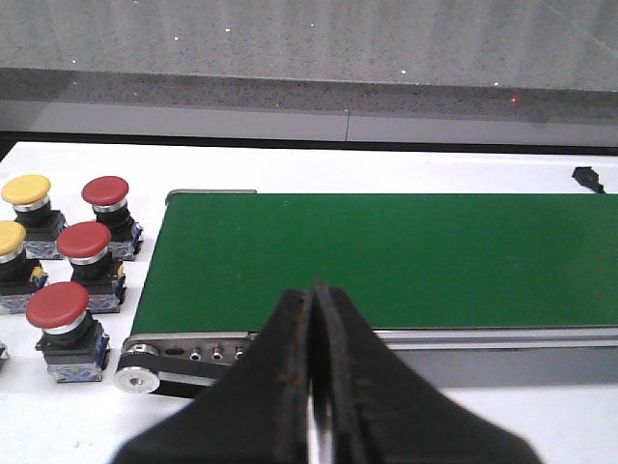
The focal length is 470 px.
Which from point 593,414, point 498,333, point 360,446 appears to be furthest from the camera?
point 593,414

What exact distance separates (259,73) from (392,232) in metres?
0.271

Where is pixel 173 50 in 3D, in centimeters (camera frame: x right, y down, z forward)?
(-17.0, -19.9, 59.5)

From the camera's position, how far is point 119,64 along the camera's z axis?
0.557 meters

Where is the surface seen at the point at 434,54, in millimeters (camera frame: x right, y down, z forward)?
(163, -205, 627)

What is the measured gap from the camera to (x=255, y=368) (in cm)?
7.8

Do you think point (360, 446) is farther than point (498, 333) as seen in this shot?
No

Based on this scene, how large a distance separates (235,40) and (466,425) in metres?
0.636

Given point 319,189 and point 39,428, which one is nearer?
point 39,428

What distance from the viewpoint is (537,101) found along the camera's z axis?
576 mm

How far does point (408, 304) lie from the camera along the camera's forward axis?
33.4cm

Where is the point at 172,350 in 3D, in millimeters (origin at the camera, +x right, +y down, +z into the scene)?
(-88, 90, 306)

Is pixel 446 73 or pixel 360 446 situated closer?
pixel 360 446

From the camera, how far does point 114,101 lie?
0.569 metres

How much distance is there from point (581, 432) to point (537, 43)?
0.541 metres

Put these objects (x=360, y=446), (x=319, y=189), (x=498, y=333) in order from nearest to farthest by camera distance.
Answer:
(x=360, y=446) < (x=498, y=333) < (x=319, y=189)

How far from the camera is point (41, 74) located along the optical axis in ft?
1.782

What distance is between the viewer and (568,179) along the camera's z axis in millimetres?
583

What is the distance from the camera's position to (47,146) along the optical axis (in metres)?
0.590

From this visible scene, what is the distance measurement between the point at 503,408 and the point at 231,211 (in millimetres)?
260

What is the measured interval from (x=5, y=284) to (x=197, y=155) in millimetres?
268

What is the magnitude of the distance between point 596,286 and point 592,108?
0.324 meters

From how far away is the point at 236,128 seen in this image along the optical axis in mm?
593
